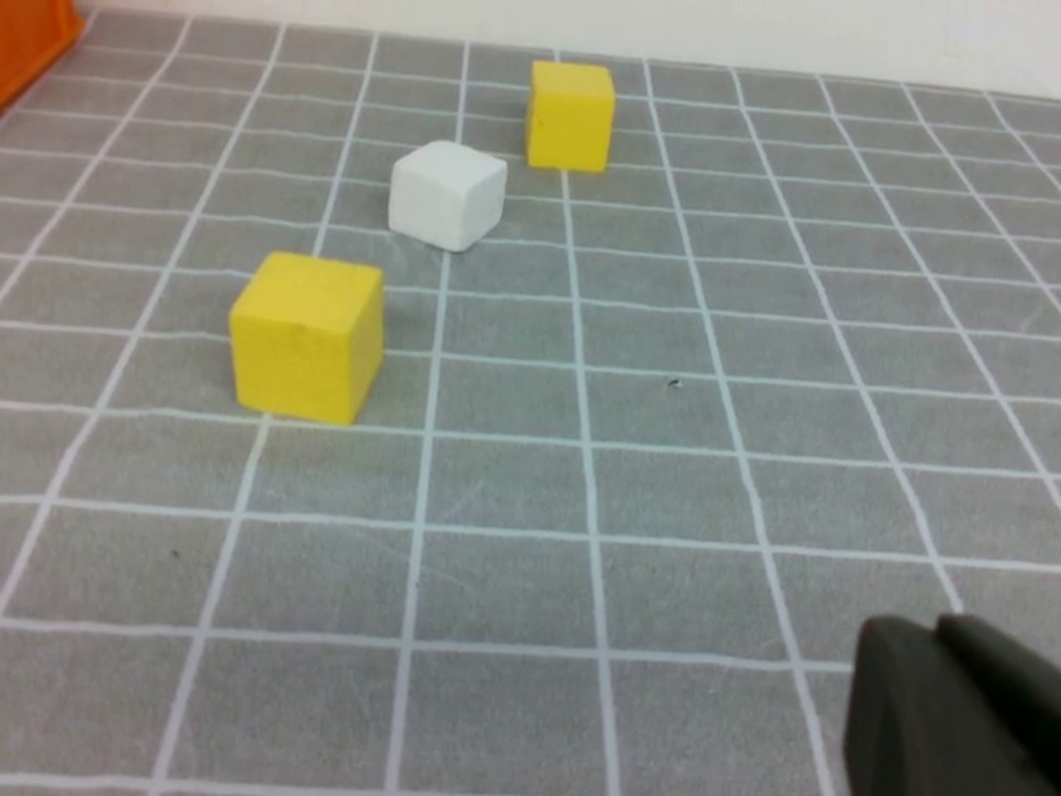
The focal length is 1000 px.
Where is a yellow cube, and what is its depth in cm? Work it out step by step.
Location: (307, 315)
Opposite edges: (293, 415), (318, 259)
Apparent size = sqrt((318 - 293)**2 + (415 - 259)**2) = 158 px
Physical size ~ 4.7 cm
Depth = focal length * physical size / apparent size = 1000 * 4.7 / 158 = 29.7 cm
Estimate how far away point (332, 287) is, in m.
0.29
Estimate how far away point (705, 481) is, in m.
0.30
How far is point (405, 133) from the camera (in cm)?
46.1
